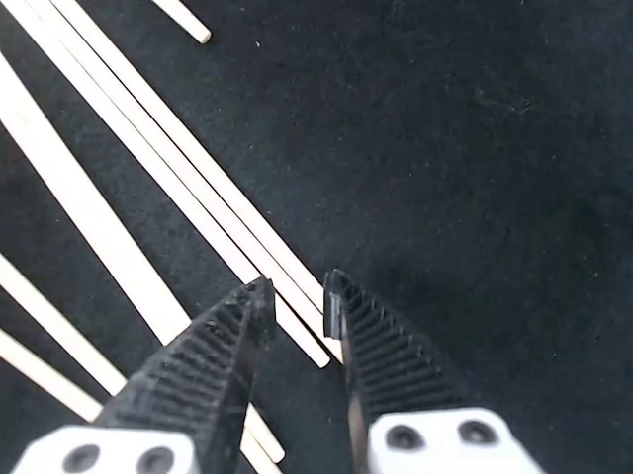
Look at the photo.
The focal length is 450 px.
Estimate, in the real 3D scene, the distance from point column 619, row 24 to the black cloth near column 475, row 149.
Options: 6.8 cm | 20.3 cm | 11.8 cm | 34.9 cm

6.8 cm

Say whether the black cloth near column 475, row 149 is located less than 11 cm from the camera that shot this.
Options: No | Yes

No

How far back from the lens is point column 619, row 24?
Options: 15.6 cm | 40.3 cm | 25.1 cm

15.6 cm

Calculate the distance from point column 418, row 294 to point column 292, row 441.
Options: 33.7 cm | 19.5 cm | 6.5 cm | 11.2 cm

6.5 cm

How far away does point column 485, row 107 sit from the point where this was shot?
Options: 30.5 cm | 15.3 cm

15.3 cm

